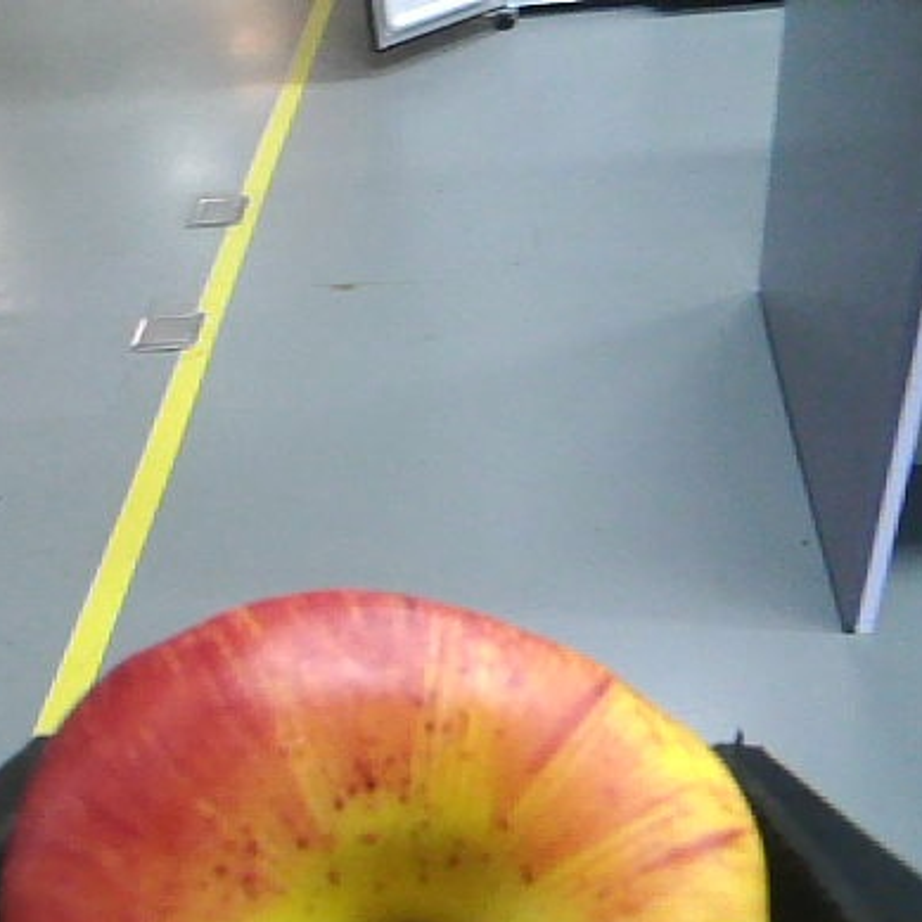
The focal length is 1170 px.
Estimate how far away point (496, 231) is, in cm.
229.8
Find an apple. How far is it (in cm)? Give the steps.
Location: (366, 863)
Edge pixels: (3, 863), (762, 863)
Apparent size = 762 - 3 = 759 px
Actual size ≈ 5.9 cm
Distance from the camera = focal length * actual size / apparent size = 1170 * 5.9 / 759 = 9.1 cm
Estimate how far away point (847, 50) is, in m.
1.380
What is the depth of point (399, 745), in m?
0.092
